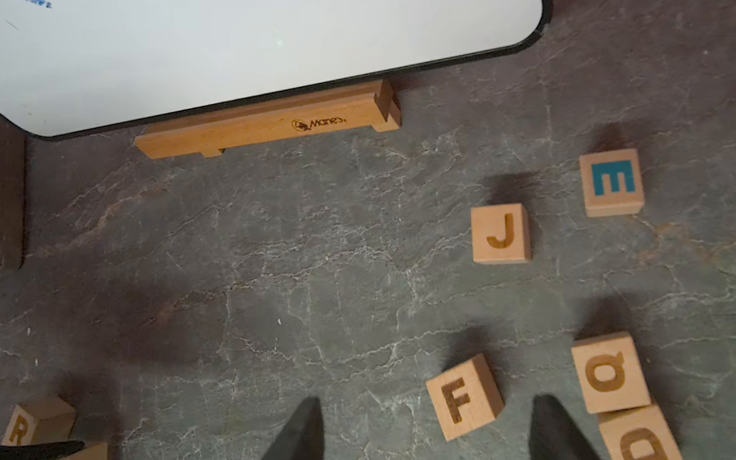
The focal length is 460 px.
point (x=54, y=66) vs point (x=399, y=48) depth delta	73 millimeters.
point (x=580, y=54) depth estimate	267 millimeters.
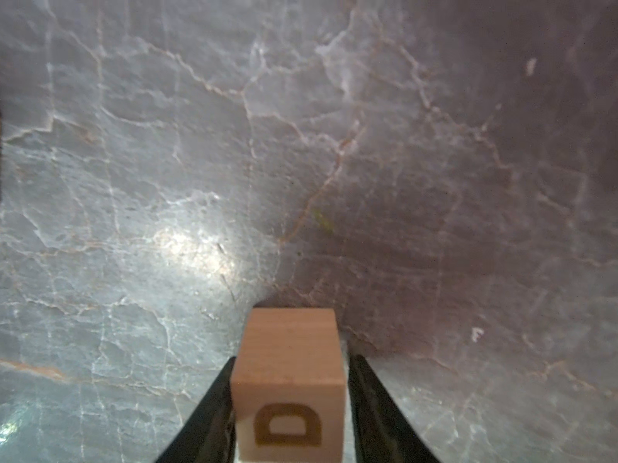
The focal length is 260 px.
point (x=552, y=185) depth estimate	82 millimeters.
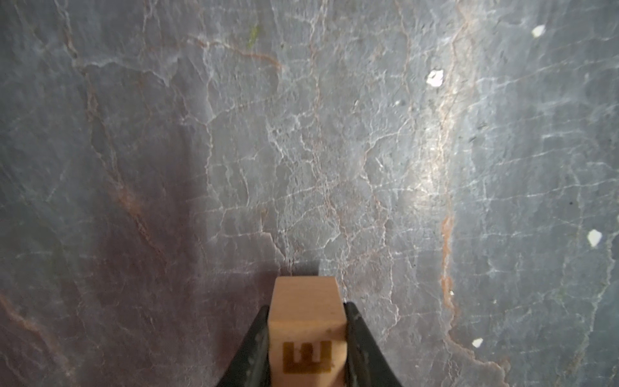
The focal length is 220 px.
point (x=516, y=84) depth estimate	96 millimeters.
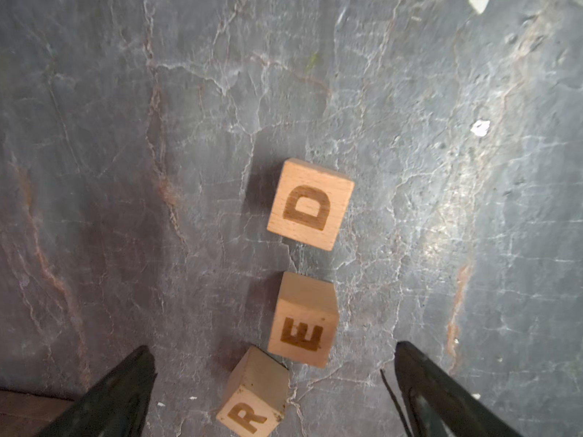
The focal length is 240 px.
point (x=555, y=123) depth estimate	115 millimeters.
